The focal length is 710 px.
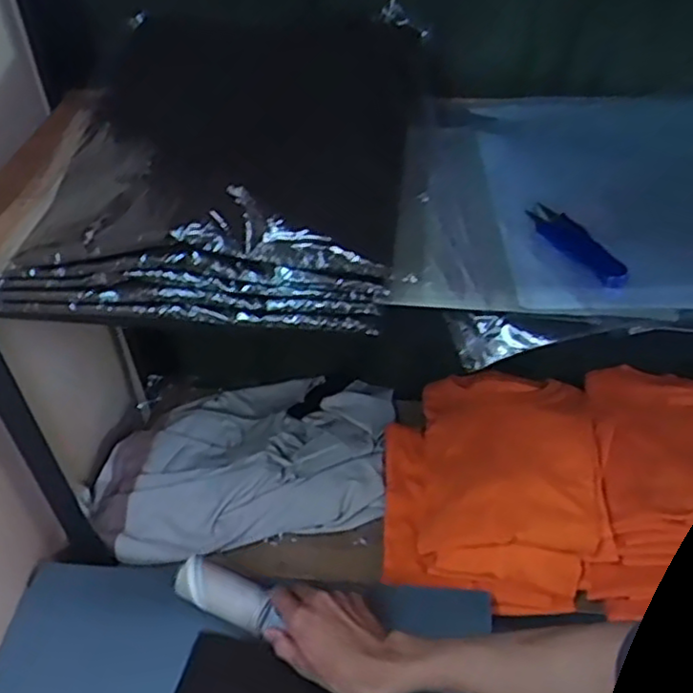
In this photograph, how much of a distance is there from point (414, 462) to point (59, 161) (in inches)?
22.37

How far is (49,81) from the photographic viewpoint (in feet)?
2.418

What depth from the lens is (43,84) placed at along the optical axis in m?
0.739

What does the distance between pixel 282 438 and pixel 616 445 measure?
0.425 m

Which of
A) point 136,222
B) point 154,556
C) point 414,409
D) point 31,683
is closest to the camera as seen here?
point 136,222

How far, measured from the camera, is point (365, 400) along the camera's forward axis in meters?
1.010

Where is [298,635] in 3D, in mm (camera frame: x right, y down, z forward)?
(-45, 270, 659)

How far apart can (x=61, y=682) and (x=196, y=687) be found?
14.1 cm

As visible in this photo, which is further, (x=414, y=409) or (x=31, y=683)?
(x=414, y=409)

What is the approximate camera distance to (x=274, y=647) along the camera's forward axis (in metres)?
0.703

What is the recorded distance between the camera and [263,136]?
76.9 centimetres

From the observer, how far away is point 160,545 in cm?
85.5

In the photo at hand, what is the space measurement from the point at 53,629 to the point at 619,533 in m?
0.629

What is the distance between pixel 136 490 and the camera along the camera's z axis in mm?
885

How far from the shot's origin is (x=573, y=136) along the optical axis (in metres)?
0.616

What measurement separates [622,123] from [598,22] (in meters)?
0.090

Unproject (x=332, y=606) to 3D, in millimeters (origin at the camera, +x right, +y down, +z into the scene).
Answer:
(-13, 248, 673)

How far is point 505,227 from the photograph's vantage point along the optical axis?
1.764 feet

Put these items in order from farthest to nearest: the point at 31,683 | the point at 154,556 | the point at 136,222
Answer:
the point at 154,556
the point at 31,683
the point at 136,222

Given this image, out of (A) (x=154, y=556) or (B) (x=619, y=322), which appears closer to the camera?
(B) (x=619, y=322)

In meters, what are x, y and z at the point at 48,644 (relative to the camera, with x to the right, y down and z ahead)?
(-0.316, 0.316, 0.749)

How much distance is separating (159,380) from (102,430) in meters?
0.115

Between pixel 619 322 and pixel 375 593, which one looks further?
pixel 375 593
